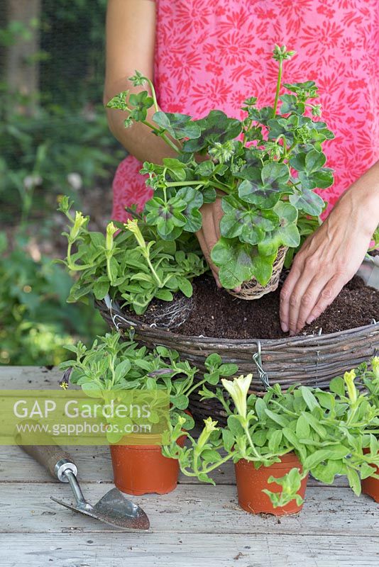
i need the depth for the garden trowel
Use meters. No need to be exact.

About 1.4 metres

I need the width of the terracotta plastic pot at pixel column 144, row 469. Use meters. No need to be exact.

About 0.1 metres

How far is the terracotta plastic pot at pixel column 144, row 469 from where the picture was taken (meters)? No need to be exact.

About 1.4 metres

